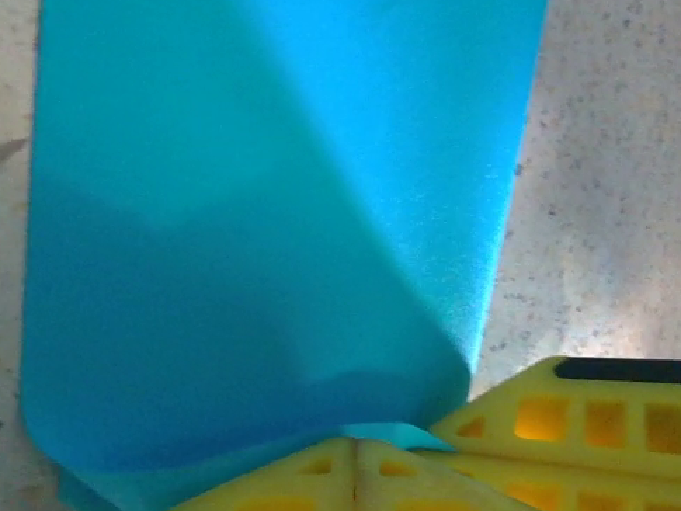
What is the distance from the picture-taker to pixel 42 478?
0.228 feet

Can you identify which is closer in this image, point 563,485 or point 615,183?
point 563,485

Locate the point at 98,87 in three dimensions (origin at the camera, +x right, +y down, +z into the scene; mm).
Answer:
(-29, -20, 66)

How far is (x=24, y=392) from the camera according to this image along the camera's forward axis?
0.066 metres

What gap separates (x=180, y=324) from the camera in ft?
0.258

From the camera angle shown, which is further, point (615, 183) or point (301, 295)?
point (615, 183)

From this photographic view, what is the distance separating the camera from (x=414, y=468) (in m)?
0.078

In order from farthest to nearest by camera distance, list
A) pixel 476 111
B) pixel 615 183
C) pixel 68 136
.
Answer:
1. pixel 615 183
2. pixel 476 111
3. pixel 68 136

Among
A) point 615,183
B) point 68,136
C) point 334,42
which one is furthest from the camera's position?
point 615,183

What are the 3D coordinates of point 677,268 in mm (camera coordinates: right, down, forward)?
(157, 6, 251)

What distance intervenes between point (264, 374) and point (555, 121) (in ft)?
0.344

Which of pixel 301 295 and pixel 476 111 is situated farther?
pixel 476 111

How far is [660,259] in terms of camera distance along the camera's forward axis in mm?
232

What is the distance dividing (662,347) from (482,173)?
0.633 feet

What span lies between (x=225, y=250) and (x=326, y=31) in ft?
0.126

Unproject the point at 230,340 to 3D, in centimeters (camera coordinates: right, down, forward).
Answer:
(-1.7, 1.3, 8.5)

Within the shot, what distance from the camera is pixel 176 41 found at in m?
0.072

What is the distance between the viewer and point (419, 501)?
0.228 ft

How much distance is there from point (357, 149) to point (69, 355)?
0.056 metres

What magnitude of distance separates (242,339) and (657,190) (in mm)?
193

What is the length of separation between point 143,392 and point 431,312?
0.212 ft

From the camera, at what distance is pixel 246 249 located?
0.085 m

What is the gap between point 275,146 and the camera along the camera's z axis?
0.085 metres
